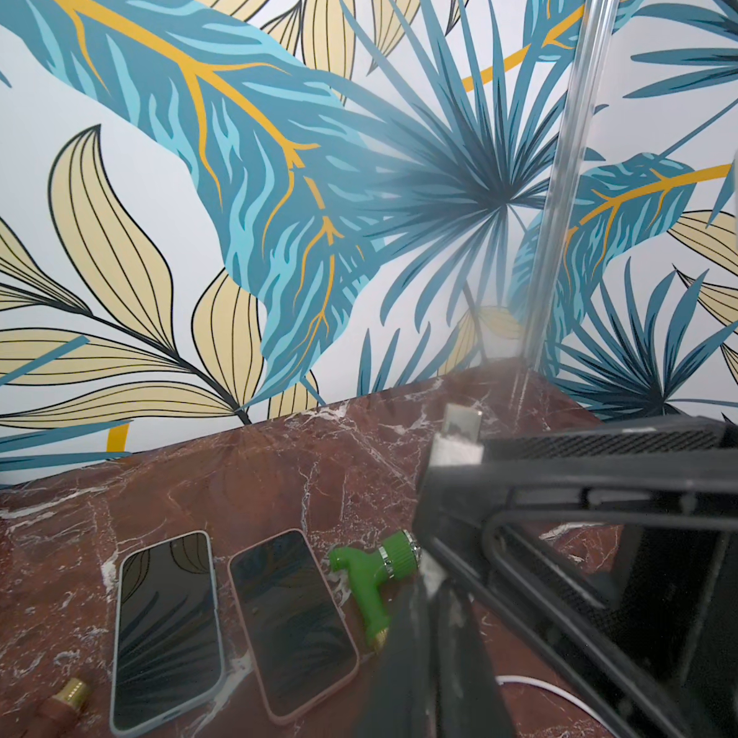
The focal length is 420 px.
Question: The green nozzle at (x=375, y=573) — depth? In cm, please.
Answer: 39.0 cm

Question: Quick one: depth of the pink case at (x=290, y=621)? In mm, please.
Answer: 360 mm

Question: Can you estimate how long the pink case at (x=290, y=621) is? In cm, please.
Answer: 14.7 cm

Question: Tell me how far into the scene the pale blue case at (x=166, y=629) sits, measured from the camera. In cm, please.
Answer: 34.4 cm

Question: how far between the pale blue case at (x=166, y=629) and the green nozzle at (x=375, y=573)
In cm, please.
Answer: 17.5 cm

